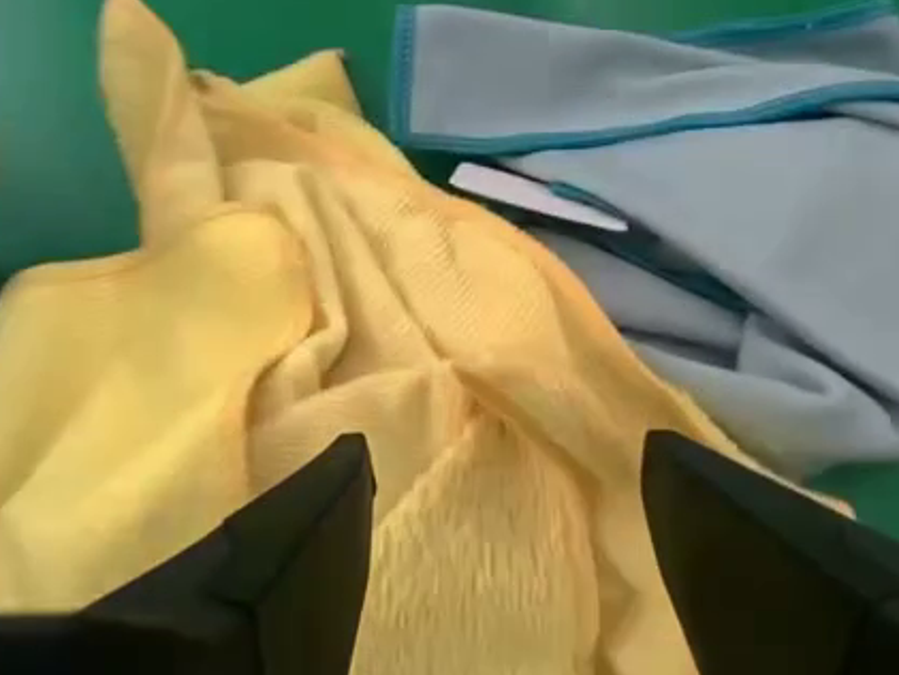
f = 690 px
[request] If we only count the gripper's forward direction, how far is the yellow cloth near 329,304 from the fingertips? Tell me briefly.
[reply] Something like 6.6 cm.
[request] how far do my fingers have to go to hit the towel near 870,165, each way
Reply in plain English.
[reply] Looks like 10.5 cm to the right, 3.6 cm up and 9.6 cm forward.
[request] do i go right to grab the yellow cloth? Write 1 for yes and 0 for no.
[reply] 0
